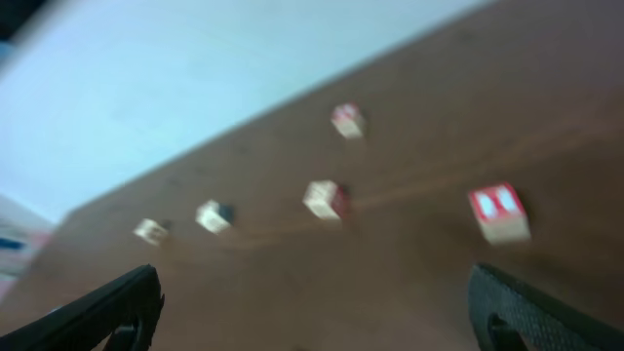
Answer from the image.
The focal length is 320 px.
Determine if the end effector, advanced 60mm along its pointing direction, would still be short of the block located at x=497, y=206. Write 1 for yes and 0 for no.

1

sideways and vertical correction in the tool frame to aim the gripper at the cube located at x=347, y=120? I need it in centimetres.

It's 5.1cm to the right and 4.3cm down.

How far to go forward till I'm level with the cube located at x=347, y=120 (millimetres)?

The cube located at x=347, y=120: 358mm.

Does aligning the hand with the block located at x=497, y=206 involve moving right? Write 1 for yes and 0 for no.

1

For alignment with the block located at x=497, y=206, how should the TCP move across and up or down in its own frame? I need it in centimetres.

It's 14.3cm to the right and 5.0cm down.

